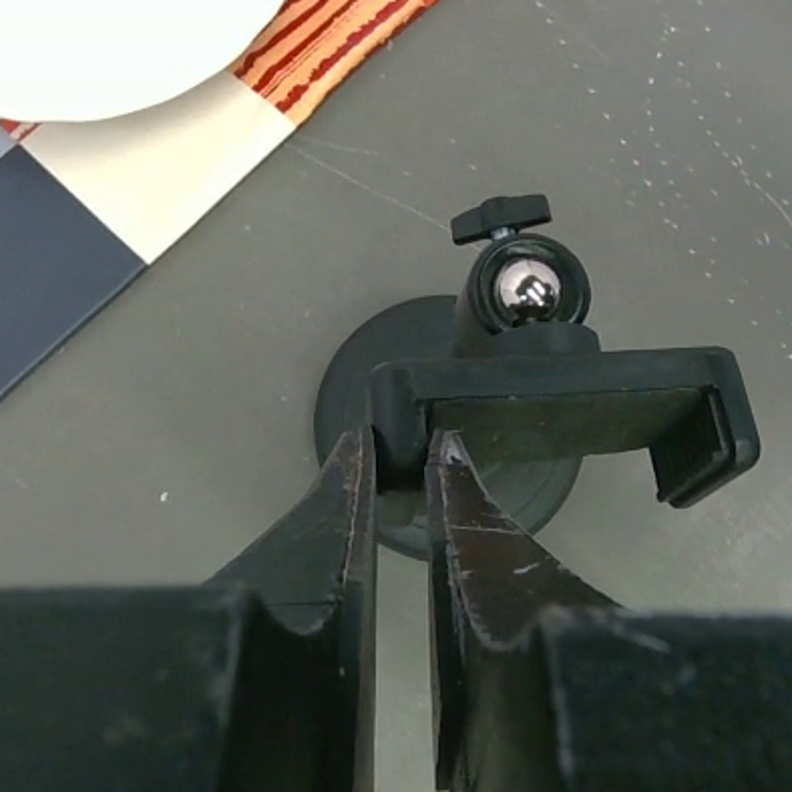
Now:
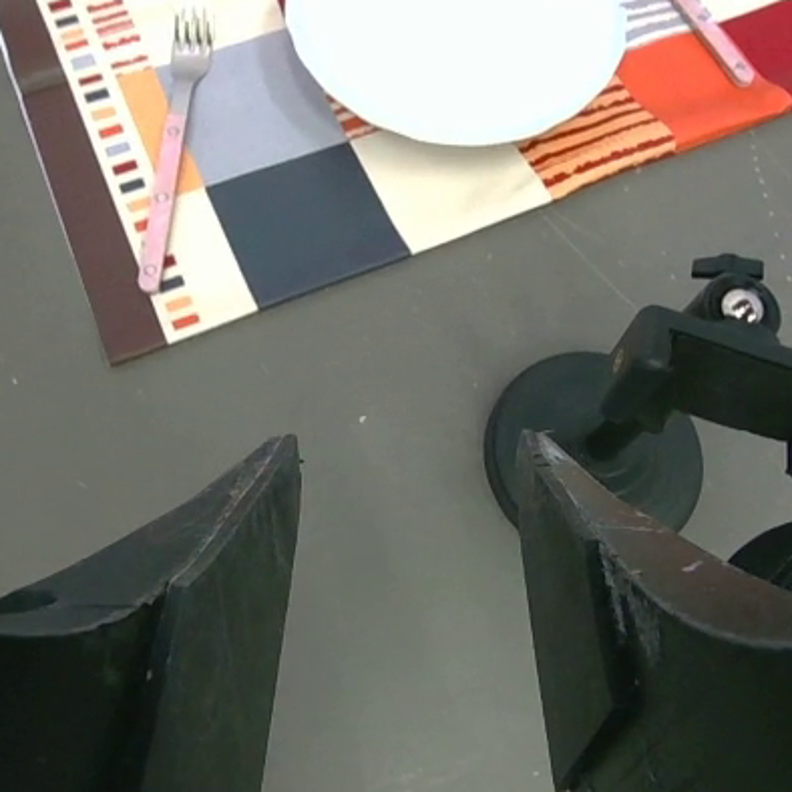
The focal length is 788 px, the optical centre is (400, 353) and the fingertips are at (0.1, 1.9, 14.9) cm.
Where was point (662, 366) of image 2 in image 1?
[415, 455]
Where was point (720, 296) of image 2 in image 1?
[492, 280]
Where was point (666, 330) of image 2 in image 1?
[412, 404]
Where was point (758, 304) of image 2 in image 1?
[550, 275]
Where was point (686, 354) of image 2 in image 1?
[454, 418]
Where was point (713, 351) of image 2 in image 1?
[491, 406]
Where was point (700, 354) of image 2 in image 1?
[475, 413]
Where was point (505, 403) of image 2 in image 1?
[323, 406]
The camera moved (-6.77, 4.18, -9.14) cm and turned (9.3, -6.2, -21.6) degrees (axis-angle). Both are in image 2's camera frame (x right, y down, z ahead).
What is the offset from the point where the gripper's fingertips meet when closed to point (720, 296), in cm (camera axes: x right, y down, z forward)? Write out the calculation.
In image 1: (492, 280)
Lens distortion: small
Corrected for the turn = (492, 280) rotated by (-9.3, 6.2, 21.6) degrees = (575, 461)
Disparity in y = 461 − 296 = 165 px
Pixels from centre = 461 − 353 = 108 px
Depth = (focal length × move down − pixels from centre × move ahead) ÷ disparity = (788 × 4.18 − 108 × (-9.14)) ÷ 165 = (3293.84 − (-987.12)) ÷ 165 = 4280.96 ÷ 165 = 25.9 cm
Right of the camera = (x − centre x) × depth ÷ focal length = (720 − 400) × 25.9 ÷ 788 = 10.5 cm
Down from the camera = (y − centre y) × depth ÷ focal length = (296 − 353) × 25.9 ÷ 788 = -1.9 cm
From the fingertips = (right, down, depth) − fingertips = (10.5, -1.9, 25.9) − (0.1, 1.9, 14.9) = (10.4, -3.8, 11.0) cm
Between the fingers? no
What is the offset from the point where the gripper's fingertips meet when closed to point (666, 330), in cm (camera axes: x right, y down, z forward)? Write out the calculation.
In image 1: (412, 404)
Lens distortion: small
Corrected for the turn = (412, 404) rotated by (-9.3, 6.2, 21.6) degrees = (453, 550)
Disparity in y = 550 − 330 = 220 px
Pixels from centre = 550 − 353 = 197 px
Depth = (focal length × move down − pixels from centre × move ahead) ÷ disparity = (788 × 4.18 − 197 × (-9.14)) ÷ 220 = (3293.84 − (-1800.58)) ÷ 220 = 5094.42 ÷ 220 = 23.2 cm
Right of the camera = (x − centre x) × depth ÷ focal length = (666 − 400) × 23.2 ÷ 788 = 7.8 cm
Down from the camera = (y − centre y) × depth ÷ focal length = (330 − 353) × 23.2 ÷ 788 = -0.7 cm
From the fingertips = (right, down, depth) − fingertips = (7.8, -0.7, 23.2) − (0.1, 1.9, 14.9) = (7.7, -2.6, 8.3) cm
Between the fingers? no
